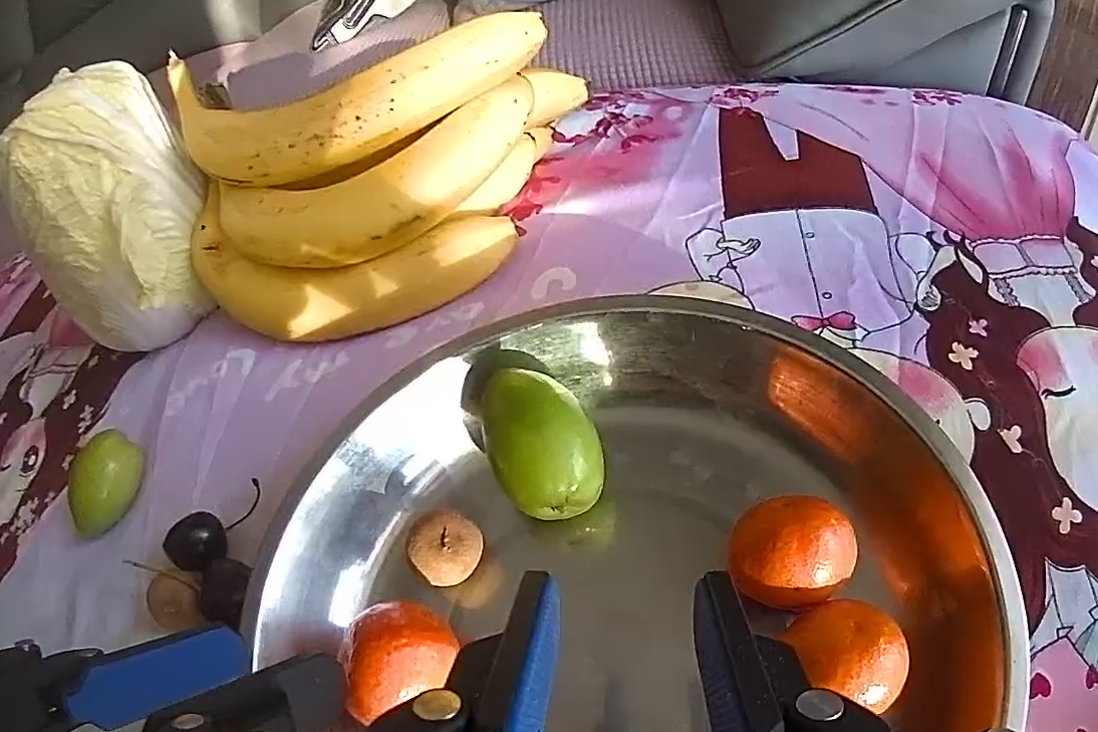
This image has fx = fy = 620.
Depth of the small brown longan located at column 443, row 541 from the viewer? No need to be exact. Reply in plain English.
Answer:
The estimated depth of the small brown longan located at column 443, row 541 from the camera is 18cm.
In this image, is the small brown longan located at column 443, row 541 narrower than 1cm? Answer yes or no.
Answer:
No
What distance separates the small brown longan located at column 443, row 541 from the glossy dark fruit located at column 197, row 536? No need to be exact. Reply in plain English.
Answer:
Going straight from the small brown longan located at column 443, row 541 to the glossy dark fruit located at column 197, row 536 covers 11cm.
